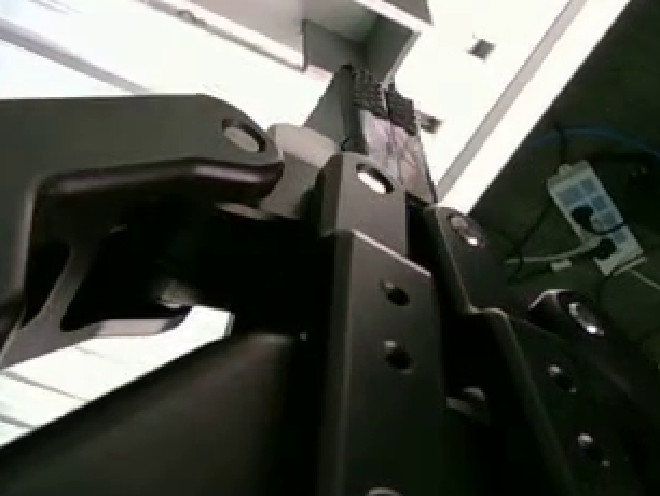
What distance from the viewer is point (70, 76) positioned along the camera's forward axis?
36.1cm

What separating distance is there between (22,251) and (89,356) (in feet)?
1.310

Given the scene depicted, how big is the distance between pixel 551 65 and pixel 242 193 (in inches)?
10.90

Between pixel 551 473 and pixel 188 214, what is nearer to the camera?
pixel 551 473

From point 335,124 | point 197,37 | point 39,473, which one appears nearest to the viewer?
point 39,473

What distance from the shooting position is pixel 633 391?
0.389 feet

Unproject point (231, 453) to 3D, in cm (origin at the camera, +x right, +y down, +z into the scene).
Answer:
(-0.9, 1.9, 7.8)

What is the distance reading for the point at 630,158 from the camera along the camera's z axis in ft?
4.534

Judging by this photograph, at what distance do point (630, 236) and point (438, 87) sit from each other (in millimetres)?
1189

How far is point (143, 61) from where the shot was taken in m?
0.358

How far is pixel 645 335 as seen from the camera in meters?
1.609

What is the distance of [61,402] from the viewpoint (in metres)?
0.484

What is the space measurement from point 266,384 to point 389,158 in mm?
70

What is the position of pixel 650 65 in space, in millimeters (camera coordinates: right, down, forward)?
(471, -268, 1290)

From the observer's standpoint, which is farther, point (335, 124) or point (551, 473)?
point (335, 124)

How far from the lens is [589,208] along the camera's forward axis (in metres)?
1.430

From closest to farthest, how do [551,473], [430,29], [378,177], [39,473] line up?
[39,473]
[551,473]
[378,177]
[430,29]

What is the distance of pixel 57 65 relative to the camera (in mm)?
358

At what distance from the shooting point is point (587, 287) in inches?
60.62

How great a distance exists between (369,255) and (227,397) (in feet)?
0.099

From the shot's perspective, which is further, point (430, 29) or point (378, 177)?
point (430, 29)

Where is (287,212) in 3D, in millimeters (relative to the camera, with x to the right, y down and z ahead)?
(-6, -5, 123)
